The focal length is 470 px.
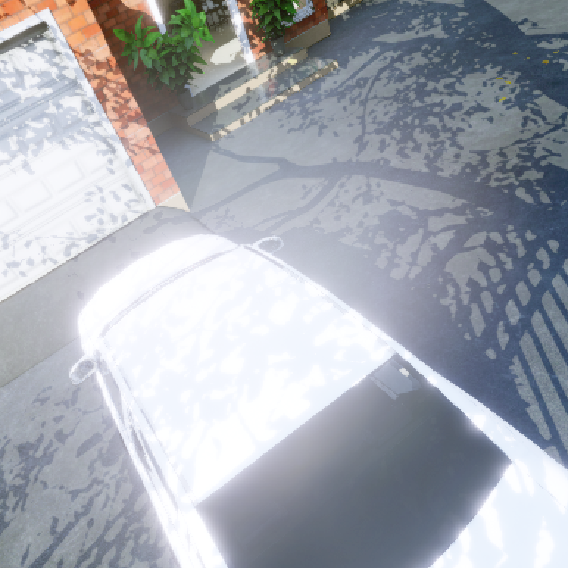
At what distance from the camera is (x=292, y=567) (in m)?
1.90

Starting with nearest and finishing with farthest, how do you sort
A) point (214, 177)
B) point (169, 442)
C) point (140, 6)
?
point (169, 442) → point (214, 177) → point (140, 6)

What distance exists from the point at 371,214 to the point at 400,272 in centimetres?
116

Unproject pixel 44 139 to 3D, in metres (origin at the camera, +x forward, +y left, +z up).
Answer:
(5.81, 2.98, 1.77)

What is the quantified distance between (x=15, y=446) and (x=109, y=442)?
1.15 meters

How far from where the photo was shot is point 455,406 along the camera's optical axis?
6.93 ft

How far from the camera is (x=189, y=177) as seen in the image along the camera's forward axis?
8.15 m

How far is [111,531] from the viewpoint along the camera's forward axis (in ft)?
11.1

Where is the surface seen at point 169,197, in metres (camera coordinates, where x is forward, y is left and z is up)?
(6.90, 1.69, 1.23)

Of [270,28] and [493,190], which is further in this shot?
[270,28]

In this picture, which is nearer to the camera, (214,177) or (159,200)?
(159,200)

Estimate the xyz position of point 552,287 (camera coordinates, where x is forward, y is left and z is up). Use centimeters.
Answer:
(405, -217, -6)

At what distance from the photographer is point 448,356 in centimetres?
380

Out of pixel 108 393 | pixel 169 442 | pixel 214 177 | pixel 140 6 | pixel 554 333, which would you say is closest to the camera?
pixel 169 442

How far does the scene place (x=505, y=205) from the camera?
5.04 meters

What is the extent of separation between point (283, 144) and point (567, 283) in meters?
5.03

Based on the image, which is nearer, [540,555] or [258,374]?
[540,555]

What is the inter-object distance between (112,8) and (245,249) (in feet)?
26.5

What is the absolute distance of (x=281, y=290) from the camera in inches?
106

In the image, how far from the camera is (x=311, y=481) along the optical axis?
215cm

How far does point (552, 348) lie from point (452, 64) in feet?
20.0

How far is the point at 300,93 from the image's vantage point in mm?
9464

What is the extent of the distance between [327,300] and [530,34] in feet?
25.1
